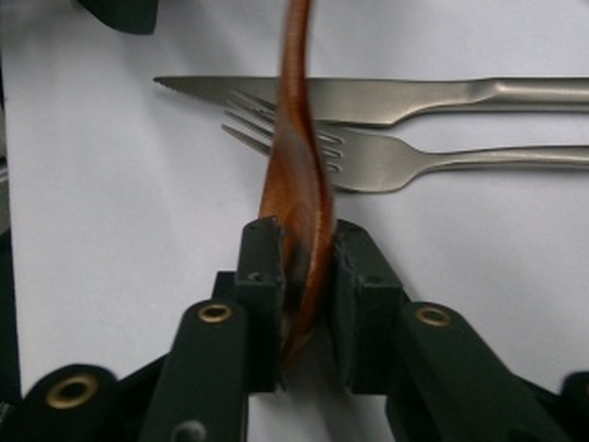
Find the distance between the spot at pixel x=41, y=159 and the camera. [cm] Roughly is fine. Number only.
16
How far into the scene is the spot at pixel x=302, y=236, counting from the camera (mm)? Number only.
91
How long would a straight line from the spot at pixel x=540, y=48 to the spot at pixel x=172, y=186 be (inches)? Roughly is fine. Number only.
6
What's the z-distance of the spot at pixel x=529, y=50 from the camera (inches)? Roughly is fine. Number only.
6
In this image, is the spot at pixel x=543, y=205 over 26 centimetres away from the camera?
No
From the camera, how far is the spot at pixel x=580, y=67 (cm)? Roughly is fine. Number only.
14
